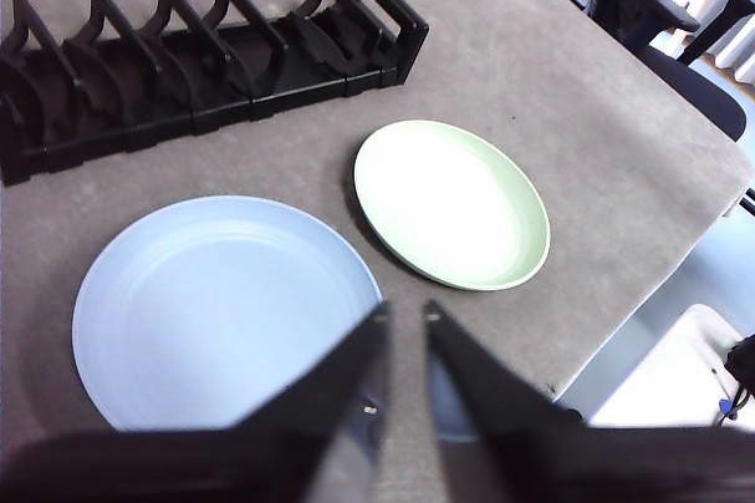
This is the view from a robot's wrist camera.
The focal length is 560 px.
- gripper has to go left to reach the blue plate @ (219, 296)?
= Yep.
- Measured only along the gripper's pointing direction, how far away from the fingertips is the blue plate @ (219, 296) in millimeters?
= 243
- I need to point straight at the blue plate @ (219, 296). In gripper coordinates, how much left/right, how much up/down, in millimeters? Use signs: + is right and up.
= [-135, -132]
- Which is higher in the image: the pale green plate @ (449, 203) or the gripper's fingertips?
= The pale green plate @ (449, 203).
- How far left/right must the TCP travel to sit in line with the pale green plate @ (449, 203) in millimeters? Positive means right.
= 41
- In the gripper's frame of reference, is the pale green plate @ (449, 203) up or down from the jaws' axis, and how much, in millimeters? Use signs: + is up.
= -120
